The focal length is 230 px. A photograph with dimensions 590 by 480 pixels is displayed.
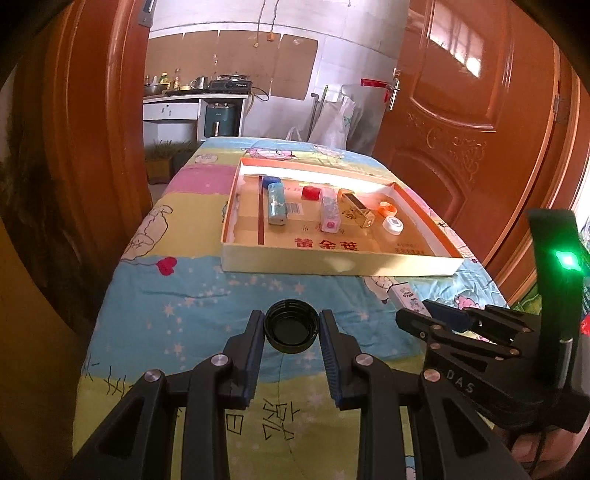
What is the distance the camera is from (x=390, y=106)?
86.7 cm

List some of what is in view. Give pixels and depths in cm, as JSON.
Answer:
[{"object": "quilt", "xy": [177, 307], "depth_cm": 16.2}, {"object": "round black bottle cap", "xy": [291, 325], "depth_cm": 12.5}]

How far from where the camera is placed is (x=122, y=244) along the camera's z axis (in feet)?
0.647

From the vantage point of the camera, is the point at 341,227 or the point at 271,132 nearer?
the point at 341,227

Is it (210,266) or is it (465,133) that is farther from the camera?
(465,133)

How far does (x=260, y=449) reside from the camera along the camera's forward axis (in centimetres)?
9.9

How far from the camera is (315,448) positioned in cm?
10.5

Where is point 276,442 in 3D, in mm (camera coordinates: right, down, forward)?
(-10, 113, 104)

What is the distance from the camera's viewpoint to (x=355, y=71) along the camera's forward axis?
5.137 ft

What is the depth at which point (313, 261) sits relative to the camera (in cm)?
20.6

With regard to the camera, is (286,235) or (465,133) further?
(465,133)

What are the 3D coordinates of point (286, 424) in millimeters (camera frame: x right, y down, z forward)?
(-4, 105, 115)

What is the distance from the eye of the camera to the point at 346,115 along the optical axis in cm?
127.2

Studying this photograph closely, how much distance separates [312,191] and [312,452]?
1.019 ft

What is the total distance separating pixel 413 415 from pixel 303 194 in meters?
0.312

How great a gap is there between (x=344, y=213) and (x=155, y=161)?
5.934ft

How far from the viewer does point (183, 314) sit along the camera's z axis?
158 mm

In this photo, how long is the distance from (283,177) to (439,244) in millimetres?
278
